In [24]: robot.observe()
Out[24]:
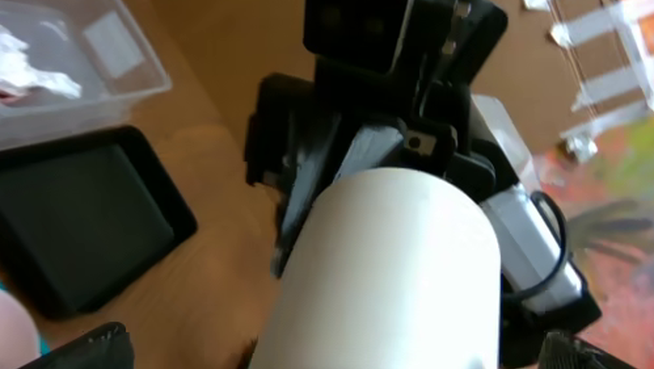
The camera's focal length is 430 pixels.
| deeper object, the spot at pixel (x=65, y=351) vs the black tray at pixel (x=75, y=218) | black tray at pixel (x=75, y=218) |
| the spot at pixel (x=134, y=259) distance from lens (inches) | 22.5 |
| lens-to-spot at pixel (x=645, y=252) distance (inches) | 39.2 |
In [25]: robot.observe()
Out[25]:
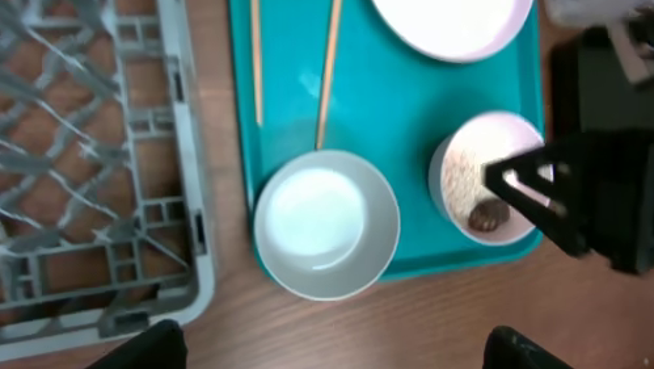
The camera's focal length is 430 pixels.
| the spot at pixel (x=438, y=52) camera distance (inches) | 15.6 |
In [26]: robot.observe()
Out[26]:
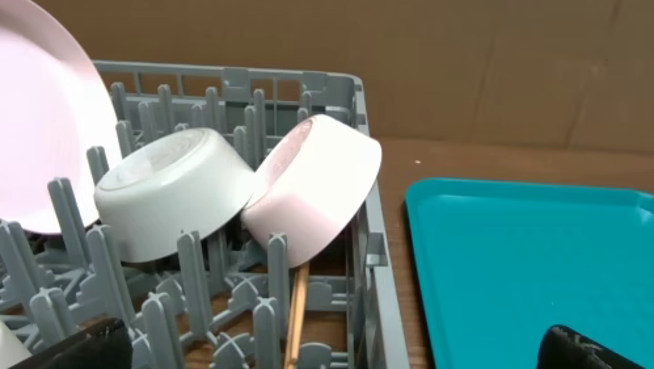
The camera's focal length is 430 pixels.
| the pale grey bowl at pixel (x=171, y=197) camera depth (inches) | 10.5 |
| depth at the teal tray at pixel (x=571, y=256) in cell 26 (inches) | 15.1 |
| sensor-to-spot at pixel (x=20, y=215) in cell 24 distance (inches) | 17.9 |
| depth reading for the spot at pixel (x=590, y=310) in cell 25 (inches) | 18.4 |
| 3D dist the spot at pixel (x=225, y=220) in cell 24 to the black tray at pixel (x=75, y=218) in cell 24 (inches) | 12.9 |
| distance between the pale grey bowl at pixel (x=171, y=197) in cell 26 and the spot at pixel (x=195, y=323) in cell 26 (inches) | 3.2 |
